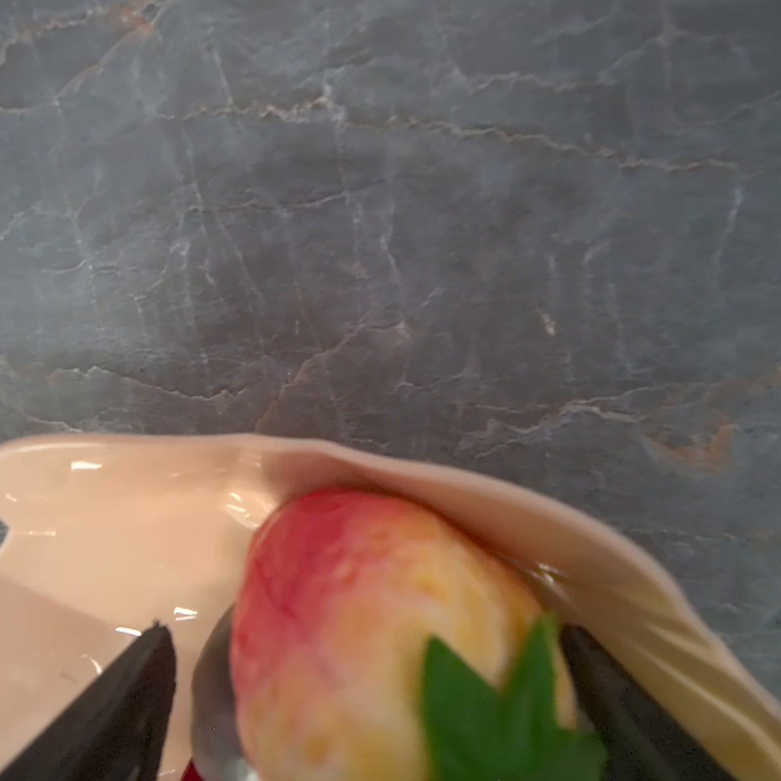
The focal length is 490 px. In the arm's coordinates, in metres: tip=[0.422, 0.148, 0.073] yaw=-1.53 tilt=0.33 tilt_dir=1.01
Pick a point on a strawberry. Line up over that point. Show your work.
Strawberry: at (358, 637)
Where the gripper would land: (356, 656)
Offset right in the picture ≈ 0.004 m
Offset up in the picture ≈ 0.016 m
Picture right, in the arm's axes = (cos(yaw), sin(yaw)) = (cos(-1.53), sin(-1.53)) = (0.041, -0.999)
Picture up, in the arm's axes = (-sin(yaw), cos(yaw)) = (0.999, 0.041)
Move = offset right × picture right + offset up × picture up = 0.004 × (0.041, -0.999) + 0.016 × (0.999, 0.041) = (0.016, -0.003) m
New position = tip + move = (0.422, 0.148) + (0.016, -0.003) = (0.438, 0.145) m
Distance to move = √(0.016² + (-0.003)²) = 0.016 m
Already lined up (within 0.02 m)? 0.016 < 0.02, so yes
